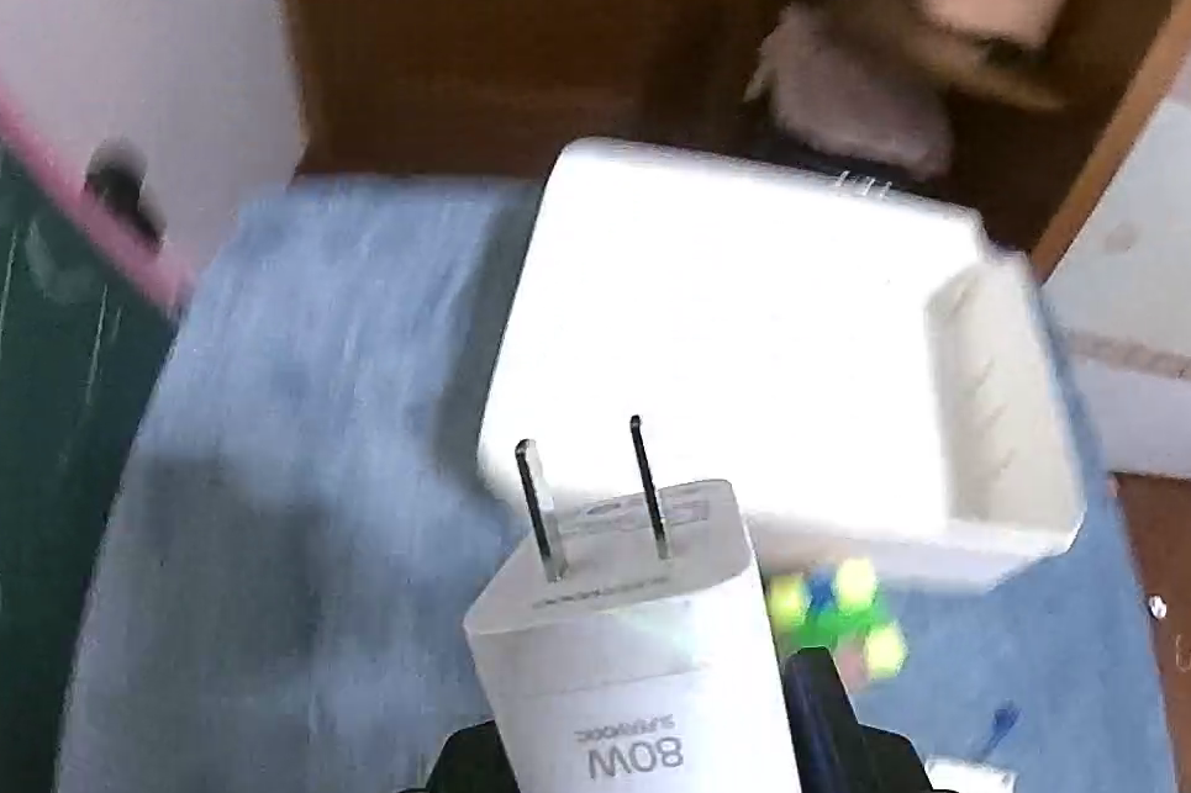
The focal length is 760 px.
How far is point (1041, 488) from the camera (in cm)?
40.1
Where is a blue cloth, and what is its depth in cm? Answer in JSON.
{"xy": [305, 535], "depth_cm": 38.8}
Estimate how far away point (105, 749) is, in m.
0.306
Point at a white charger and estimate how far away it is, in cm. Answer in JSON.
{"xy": [621, 648], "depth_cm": 7.1}
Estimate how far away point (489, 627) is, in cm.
7.2
